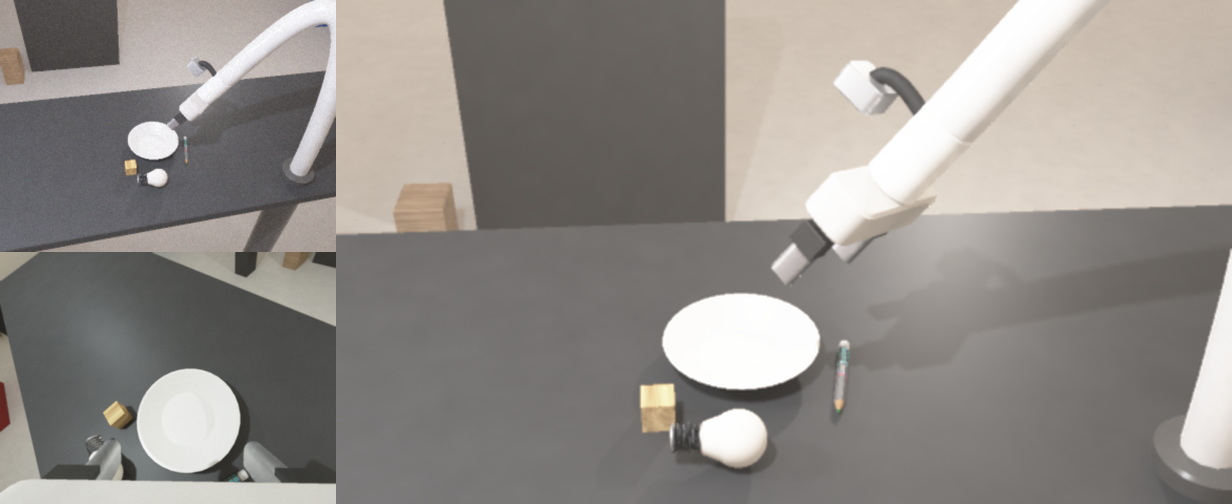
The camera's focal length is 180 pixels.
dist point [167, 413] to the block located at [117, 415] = 3.0 inches
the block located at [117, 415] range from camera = 10.9 inches
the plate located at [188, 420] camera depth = 10.4 inches
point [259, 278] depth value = 59.2 inches
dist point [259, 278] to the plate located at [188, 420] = 67.1 inches
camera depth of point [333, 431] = 8.2 inches
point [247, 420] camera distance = 9.5 inches
